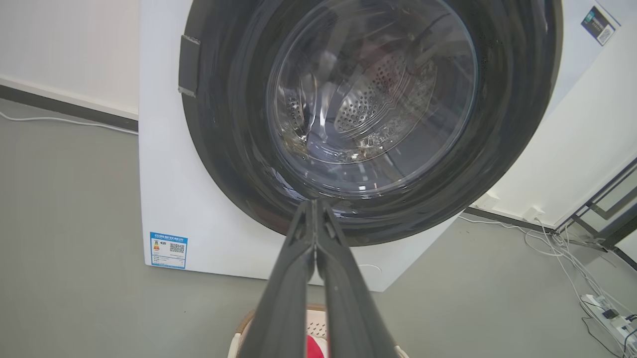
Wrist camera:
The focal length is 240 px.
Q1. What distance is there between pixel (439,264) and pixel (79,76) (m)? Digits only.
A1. 1.445

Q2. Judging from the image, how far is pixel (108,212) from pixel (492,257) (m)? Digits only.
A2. 1.314

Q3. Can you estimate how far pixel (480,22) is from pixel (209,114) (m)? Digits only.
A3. 0.344

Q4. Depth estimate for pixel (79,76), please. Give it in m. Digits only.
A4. 0.834

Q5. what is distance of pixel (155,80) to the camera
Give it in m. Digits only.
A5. 0.290

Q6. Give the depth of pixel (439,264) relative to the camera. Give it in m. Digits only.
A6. 0.832

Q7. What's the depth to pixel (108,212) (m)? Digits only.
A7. 0.599

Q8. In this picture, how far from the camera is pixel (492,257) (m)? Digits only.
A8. 0.950

